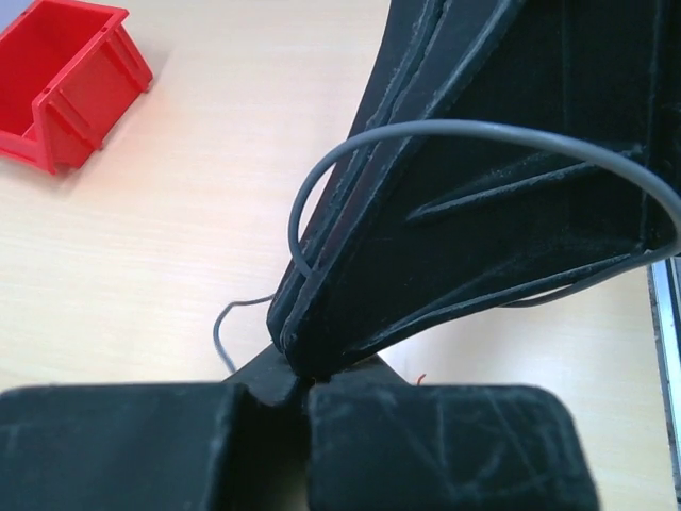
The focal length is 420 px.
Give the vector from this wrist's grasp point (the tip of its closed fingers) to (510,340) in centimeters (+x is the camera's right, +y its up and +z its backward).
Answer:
(13.1, -4.3, -16.1)

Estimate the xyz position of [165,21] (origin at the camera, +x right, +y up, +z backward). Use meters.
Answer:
(-0.232, 0.312, -0.537)

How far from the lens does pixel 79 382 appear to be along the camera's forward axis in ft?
1.09

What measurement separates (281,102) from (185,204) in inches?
5.97

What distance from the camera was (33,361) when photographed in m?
0.34

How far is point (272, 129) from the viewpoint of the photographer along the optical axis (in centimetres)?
43.0

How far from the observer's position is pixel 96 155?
443 mm

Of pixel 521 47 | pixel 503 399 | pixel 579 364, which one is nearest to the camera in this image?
pixel 503 399

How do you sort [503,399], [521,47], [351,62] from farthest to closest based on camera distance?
[351,62], [521,47], [503,399]

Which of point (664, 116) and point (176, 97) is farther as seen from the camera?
point (176, 97)

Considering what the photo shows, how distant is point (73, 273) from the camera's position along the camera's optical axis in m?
0.38

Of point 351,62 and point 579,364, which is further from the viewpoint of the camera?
point 351,62

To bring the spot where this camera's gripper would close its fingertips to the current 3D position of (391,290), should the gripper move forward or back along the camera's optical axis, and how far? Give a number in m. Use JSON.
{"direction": "back", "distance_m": 0.065}

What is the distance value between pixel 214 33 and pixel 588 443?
0.57 metres

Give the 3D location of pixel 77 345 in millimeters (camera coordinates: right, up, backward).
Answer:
(-224, -71, -347)

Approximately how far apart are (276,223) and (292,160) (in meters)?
0.07

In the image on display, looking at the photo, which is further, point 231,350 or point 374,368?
point 231,350

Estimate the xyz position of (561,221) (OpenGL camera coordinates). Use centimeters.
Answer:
(4.8, 0.9, -9.2)

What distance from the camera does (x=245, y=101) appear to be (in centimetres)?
45.4

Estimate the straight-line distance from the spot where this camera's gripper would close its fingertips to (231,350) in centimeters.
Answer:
20.7

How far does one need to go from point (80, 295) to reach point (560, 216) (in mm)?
398

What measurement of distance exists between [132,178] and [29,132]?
156 mm

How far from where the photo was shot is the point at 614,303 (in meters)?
0.31

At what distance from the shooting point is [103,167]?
43.4cm

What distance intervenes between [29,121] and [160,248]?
0.836 feet

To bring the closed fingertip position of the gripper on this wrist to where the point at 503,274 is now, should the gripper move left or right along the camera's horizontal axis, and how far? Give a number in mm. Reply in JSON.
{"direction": "right", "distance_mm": 41}

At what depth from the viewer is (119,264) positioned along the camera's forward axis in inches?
14.90
